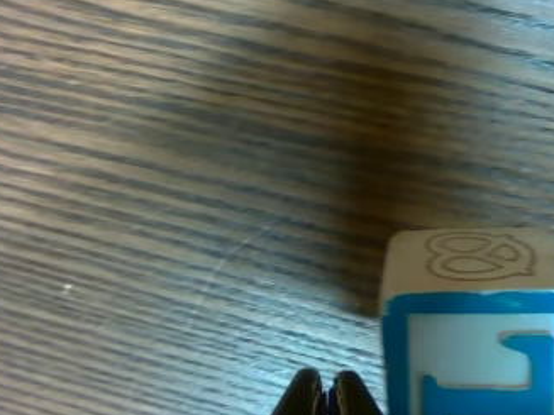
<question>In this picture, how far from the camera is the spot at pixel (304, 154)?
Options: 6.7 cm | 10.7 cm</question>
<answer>10.7 cm</answer>
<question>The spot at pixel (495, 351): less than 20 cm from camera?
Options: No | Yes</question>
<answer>Yes</answer>
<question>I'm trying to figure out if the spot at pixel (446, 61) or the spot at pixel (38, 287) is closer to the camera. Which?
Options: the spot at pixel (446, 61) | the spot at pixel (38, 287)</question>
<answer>the spot at pixel (446, 61)</answer>
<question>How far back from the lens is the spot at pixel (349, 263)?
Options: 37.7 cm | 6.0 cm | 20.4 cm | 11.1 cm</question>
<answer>11.1 cm</answer>
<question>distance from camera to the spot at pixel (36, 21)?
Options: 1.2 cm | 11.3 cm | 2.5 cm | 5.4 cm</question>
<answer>11.3 cm</answer>
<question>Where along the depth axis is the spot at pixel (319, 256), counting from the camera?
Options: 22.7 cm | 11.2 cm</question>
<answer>11.2 cm</answer>
